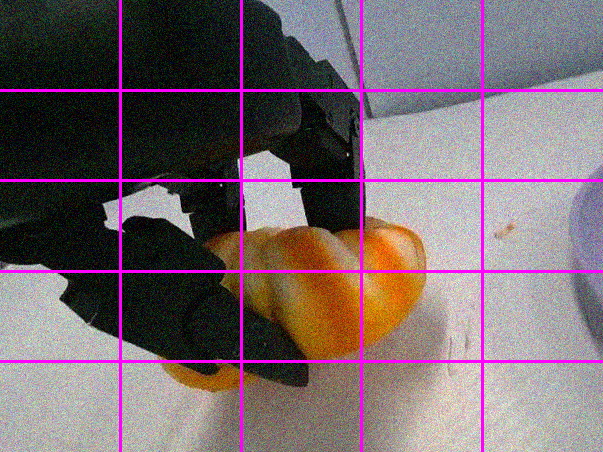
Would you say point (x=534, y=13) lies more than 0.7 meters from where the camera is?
No.

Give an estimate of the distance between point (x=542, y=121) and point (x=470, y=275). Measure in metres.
Around 0.183 meters.

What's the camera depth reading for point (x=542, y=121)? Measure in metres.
Around 0.285 meters.

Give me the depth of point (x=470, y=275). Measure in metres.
Around 0.178 meters.

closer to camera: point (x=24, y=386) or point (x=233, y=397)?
Point (x=233, y=397).

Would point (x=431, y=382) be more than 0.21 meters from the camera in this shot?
No.

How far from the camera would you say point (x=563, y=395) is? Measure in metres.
Around 0.119 meters.

